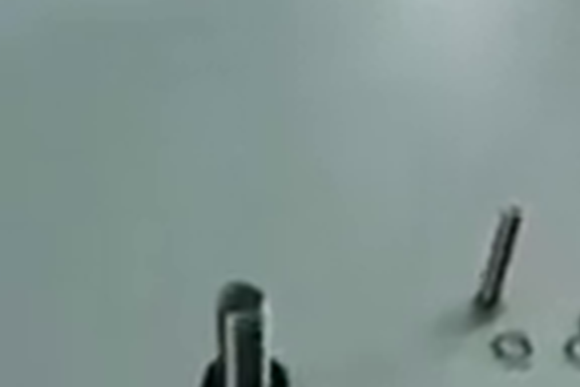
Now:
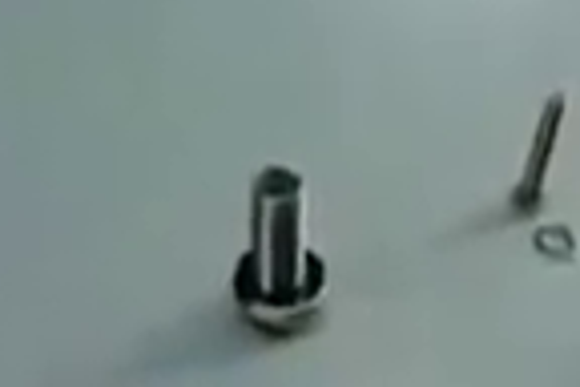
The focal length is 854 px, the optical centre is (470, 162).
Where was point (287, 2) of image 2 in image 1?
[256, 108]
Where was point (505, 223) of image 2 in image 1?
[464, 331]
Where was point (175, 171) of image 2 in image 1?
[146, 276]
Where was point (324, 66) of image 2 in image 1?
[290, 173]
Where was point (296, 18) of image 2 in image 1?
[264, 124]
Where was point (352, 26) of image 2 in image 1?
[318, 133]
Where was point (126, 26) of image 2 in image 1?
[99, 130]
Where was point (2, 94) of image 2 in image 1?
out of view
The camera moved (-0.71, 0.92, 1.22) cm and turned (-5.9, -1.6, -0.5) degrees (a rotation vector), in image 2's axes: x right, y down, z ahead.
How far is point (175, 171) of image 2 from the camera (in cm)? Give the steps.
Same point in image 1: (146, 276)
Lens distortion: too large to triangulate
Depth ≈ 37.5 cm
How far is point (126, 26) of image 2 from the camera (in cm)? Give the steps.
Same point in image 1: (99, 130)
Lens distortion: too large to triangulate
Depth ≈ 44.8 cm
